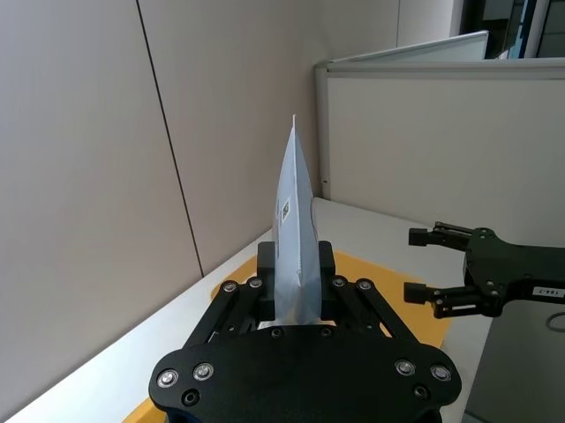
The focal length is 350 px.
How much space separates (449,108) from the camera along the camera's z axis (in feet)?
2.205

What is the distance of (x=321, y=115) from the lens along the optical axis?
34.19 inches

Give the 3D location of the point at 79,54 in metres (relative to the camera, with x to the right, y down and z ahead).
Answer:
(-0.240, -0.188, 0.407)

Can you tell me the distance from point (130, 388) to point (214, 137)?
16.42 inches

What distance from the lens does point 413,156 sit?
76.7 cm

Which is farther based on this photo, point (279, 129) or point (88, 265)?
point (279, 129)

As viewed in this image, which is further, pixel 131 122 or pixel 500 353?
pixel 500 353

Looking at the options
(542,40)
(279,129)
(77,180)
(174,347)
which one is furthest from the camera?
(542,40)

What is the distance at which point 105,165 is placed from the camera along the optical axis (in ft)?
1.541

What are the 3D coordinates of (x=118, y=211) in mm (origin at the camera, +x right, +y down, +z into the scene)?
(-237, -2, 504)

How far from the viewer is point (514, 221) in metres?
0.689

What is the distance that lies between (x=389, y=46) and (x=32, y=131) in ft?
3.502

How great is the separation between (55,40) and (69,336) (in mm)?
391

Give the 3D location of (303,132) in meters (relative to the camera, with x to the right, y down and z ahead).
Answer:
(0.053, -0.197, 0.852)

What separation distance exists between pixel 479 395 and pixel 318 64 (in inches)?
39.00

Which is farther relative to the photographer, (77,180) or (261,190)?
(261,190)

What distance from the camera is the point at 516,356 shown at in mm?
840

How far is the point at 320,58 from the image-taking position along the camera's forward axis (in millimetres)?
810

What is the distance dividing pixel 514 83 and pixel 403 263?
37.4 cm

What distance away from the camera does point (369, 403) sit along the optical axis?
10.0 cm

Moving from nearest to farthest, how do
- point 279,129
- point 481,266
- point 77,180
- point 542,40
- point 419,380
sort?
1. point 419,380
2. point 481,266
3. point 77,180
4. point 279,129
5. point 542,40

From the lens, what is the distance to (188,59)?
0.530m

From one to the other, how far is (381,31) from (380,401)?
1.140m
